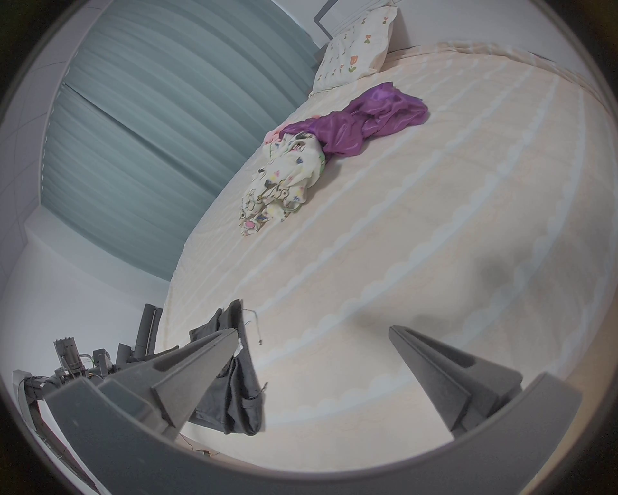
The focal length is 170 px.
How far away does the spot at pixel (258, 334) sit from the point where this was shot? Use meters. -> 0.227 meters from the camera.
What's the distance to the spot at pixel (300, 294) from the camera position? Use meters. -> Its depth is about 0.213 meters.
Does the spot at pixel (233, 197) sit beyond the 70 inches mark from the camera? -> Nope
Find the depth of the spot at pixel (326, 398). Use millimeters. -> I'd say 127 millimeters.
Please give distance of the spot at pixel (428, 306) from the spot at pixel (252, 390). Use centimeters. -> Close to 23.4 centimeters.
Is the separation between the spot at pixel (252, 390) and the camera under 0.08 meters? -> Nope
